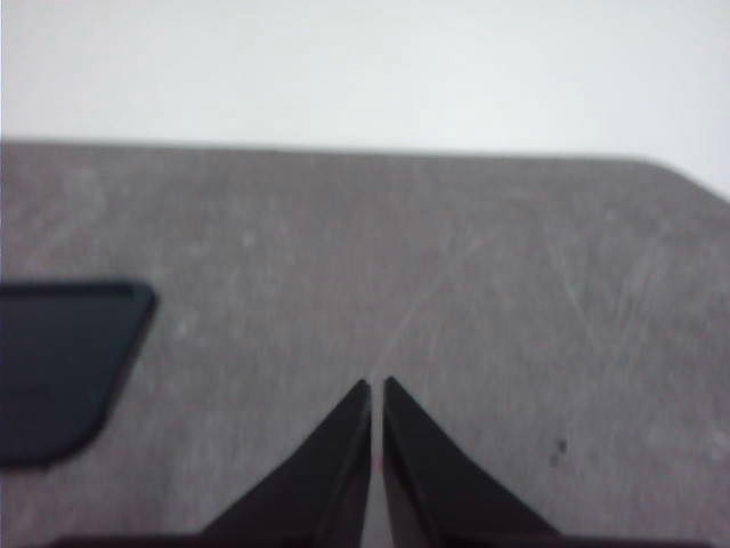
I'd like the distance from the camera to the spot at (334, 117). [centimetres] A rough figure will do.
69 centimetres, roughly.
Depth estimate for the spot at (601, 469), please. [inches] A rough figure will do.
11 inches, roughly.
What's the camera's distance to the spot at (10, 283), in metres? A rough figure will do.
About 0.37 metres.
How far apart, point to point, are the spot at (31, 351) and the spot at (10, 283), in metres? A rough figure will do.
Around 0.08 metres, point to point.
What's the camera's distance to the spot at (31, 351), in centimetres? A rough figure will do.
Depth: 31 centimetres.
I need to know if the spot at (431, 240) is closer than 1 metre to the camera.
Yes
